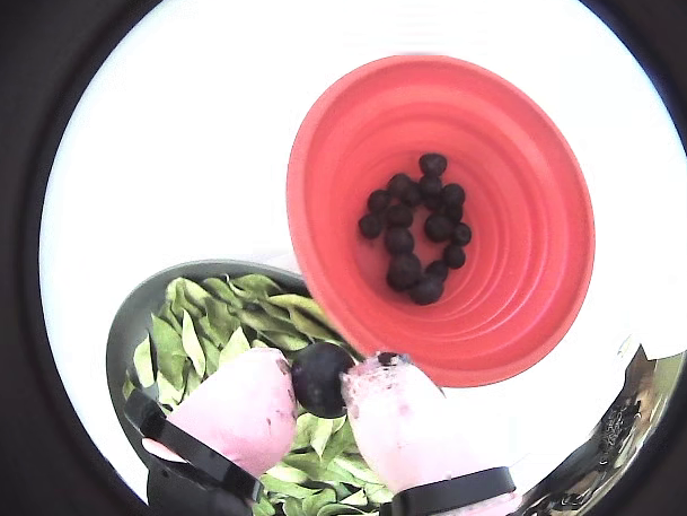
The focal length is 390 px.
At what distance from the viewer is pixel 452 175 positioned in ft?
0.79

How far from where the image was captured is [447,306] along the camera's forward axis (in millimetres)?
224

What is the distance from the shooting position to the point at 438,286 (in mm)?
220

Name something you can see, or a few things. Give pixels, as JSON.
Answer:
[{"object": "cup", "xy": [545, 322]}]

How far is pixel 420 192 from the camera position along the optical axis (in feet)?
0.76
